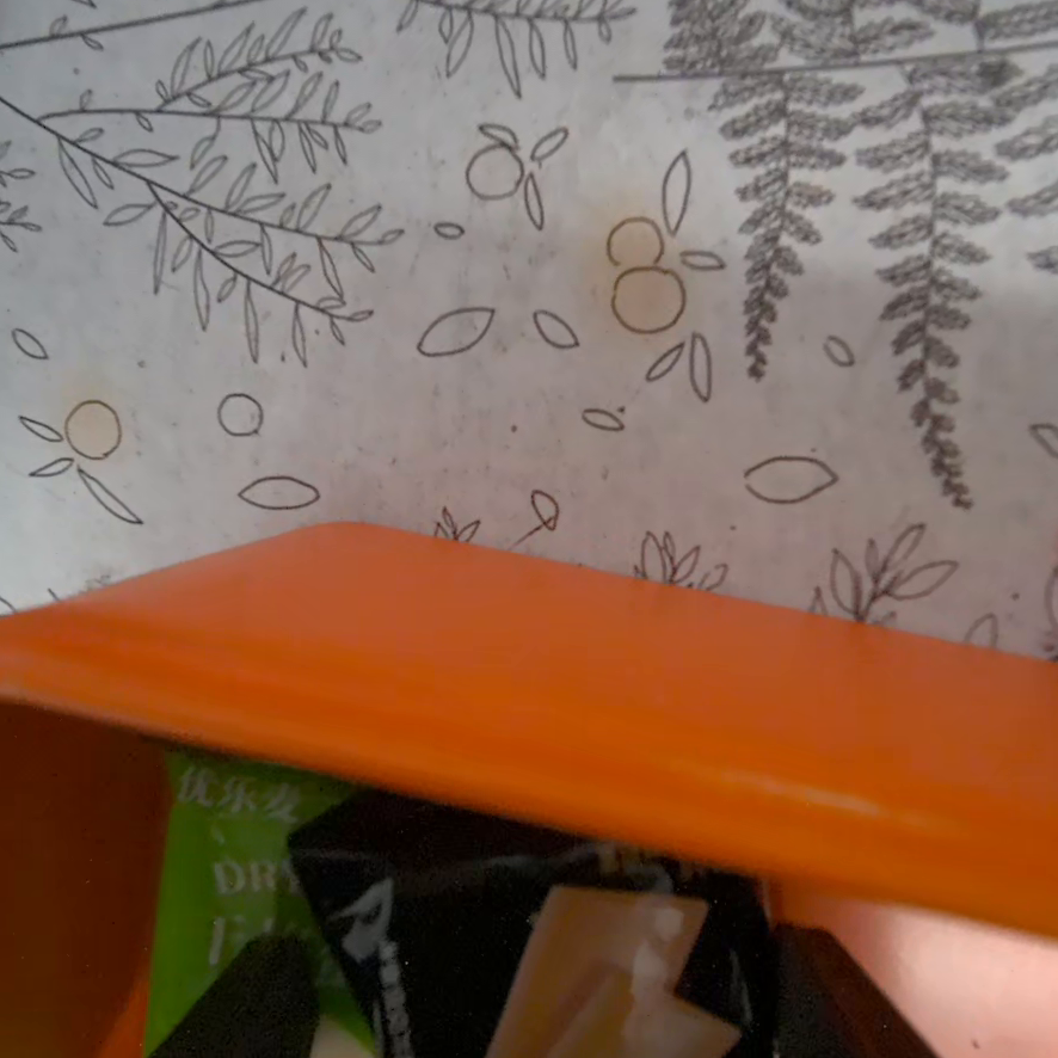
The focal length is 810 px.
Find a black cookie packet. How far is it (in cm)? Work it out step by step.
Pixel: (554, 965)
Endpoints: (363, 1007), (774, 1007)
Size in the image = 774 - 363 = 411 px
Physical size ~ 4.2 cm
Depth = focal length * physical size / size in the image = 810 * 4.2 / 411 = 8.3 cm
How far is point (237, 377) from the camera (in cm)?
10.9
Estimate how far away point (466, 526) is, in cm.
10.6
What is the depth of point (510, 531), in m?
0.105
